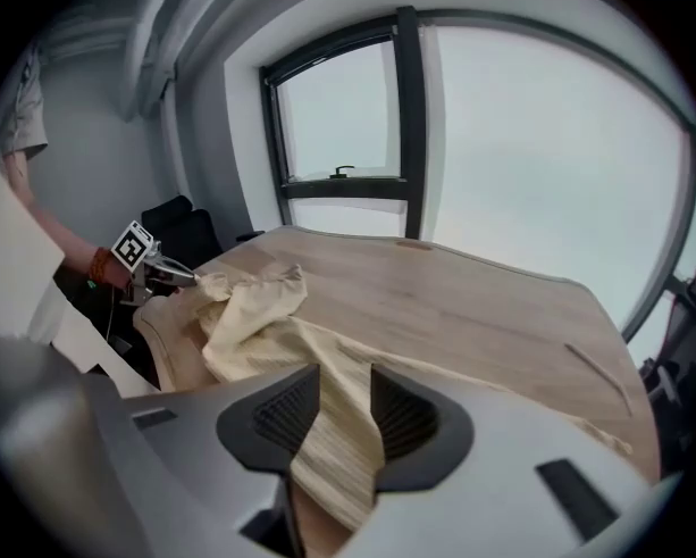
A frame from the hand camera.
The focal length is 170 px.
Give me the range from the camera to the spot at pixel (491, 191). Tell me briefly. That's 23.2in.
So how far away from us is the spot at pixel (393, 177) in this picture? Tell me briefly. Somewhere near 29.4in.
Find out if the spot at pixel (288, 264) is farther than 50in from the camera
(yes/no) no
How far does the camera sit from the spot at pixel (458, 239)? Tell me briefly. About 30.8in from the camera.
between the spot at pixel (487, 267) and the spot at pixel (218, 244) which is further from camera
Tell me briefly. The spot at pixel (218, 244) is more distant.
